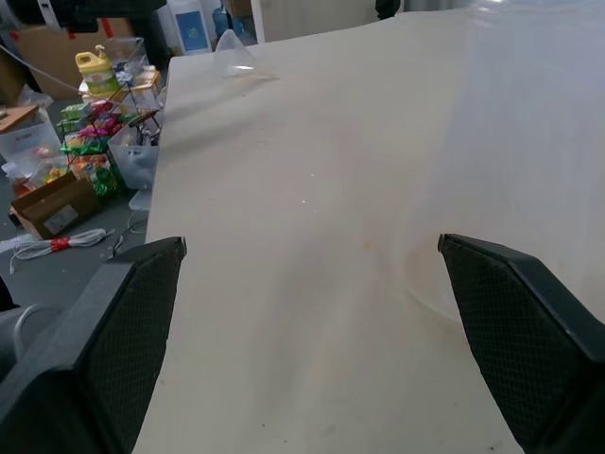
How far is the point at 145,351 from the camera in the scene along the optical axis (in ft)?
0.237

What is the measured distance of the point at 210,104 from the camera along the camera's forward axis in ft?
1.560

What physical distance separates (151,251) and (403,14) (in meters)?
0.839

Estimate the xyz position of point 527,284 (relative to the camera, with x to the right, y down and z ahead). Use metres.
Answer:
(0.042, 0.011, 0.068)

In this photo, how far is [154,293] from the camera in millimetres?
78

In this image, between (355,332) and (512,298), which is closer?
(512,298)

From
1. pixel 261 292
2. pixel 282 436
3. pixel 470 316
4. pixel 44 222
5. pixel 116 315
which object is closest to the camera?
pixel 116 315

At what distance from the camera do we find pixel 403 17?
2.441 ft

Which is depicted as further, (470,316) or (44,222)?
(44,222)

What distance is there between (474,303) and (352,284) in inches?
4.75

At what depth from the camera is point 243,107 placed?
0.456 meters

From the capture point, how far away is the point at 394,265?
21.1cm

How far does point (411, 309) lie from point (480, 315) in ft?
0.349

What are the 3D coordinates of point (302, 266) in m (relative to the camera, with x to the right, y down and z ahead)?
(0.002, 0.023, 0.221)

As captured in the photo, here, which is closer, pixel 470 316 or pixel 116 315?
pixel 116 315

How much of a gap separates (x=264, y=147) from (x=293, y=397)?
0.836 ft

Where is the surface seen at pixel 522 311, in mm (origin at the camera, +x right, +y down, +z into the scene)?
(41, 16, 68)

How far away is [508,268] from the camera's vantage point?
73 mm

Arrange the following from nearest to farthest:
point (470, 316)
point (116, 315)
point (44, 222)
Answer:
point (116, 315)
point (470, 316)
point (44, 222)

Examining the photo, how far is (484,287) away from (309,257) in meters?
0.150

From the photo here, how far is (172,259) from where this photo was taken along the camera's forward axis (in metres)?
0.092

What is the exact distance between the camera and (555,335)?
0.061 metres
